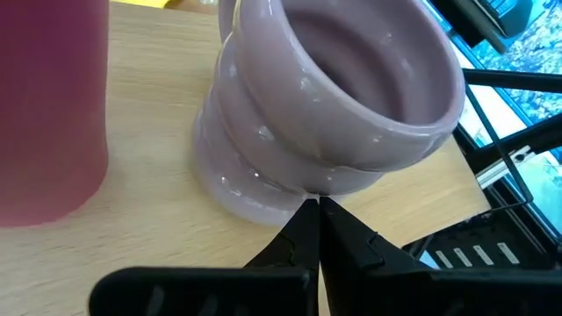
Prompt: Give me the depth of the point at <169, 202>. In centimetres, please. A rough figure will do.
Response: 14 centimetres.

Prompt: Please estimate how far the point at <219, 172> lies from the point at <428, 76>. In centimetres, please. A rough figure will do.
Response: 9 centimetres.

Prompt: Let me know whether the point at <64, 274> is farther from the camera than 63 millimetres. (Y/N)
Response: Y.

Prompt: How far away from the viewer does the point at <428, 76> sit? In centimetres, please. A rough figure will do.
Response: 10 centimetres.

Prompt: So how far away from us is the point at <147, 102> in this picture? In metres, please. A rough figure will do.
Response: 0.16 metres.

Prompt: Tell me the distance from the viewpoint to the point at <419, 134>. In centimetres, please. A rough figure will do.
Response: 7 centimetres.

